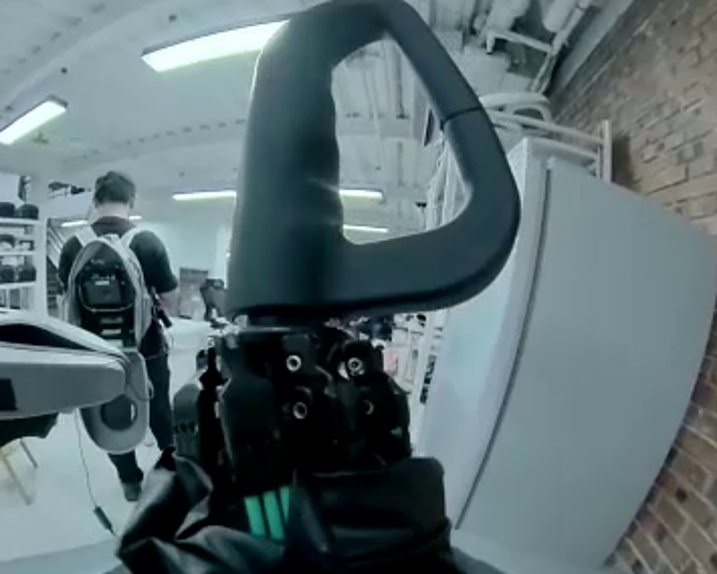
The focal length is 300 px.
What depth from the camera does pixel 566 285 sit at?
538 mm

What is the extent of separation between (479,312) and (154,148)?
418.3 centimetres

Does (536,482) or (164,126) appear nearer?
(536,482)

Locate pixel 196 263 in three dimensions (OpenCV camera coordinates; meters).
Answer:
(-2.420, -0.450, 4.331)

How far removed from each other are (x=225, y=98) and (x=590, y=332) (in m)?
3.280

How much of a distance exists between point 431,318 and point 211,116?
3195 mm

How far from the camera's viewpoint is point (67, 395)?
108 mm

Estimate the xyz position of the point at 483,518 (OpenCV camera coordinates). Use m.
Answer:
(0.306, 0.493, 0.540)

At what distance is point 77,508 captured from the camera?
849 millimetres

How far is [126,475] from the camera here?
1.109 m

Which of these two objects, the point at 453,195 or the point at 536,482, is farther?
the point at 453,195

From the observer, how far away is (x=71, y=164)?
10.798ft

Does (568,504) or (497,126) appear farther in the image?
(497,126)

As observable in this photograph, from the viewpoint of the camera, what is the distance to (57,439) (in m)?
1.307

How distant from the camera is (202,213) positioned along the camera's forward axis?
4.313m

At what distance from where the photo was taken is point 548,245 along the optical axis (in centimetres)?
54.2

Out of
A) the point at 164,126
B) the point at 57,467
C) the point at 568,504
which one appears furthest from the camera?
the point at 164,126

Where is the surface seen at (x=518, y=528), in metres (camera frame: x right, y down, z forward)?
(0.400, 0.523, 0.533)

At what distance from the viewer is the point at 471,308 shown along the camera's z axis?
2.453ft

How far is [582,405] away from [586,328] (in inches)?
6.07

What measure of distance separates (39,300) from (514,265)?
5.173 m

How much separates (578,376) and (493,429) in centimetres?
19.9

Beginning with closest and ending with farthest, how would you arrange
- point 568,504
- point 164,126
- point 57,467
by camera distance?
point 568,504 → point 57,467 → point 164,126
